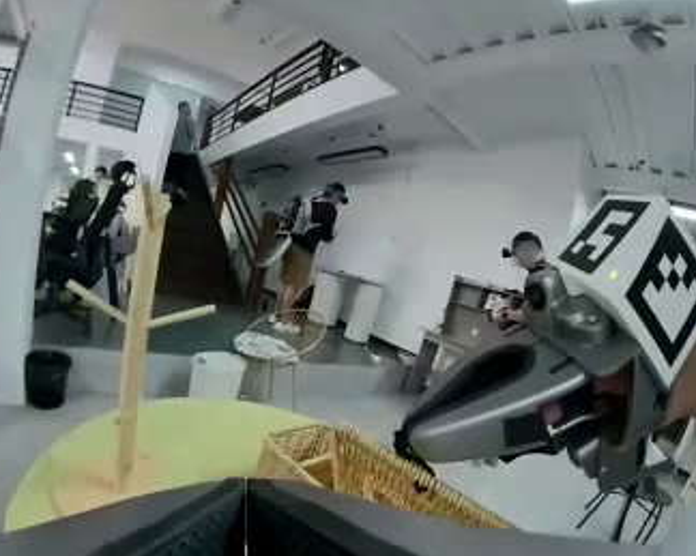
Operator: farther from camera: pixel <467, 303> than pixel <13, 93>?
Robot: yep
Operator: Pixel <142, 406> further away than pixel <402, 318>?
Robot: nope
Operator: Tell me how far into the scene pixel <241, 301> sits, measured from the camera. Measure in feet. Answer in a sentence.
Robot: The distance from the camera to pixel <241, 301> is 13.1 feet.
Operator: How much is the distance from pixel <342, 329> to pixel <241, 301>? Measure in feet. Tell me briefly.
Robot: Straight-line distance, pixel <342, 329> to pixel <241, 301>: 4.5 feet.
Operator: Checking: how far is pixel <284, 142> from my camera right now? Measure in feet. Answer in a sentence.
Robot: The range from the camera to pixel <284, 142> is 14.3 feet.
